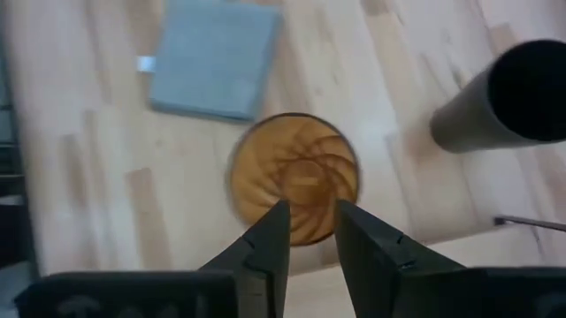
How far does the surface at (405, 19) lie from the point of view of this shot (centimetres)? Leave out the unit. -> 35.1
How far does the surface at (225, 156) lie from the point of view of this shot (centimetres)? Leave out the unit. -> 36.4
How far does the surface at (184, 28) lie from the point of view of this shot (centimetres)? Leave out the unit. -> 37.2
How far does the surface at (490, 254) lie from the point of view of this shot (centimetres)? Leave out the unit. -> 27.4
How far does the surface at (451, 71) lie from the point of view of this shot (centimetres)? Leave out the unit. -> 33.9
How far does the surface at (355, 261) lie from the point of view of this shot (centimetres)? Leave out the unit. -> 8.2
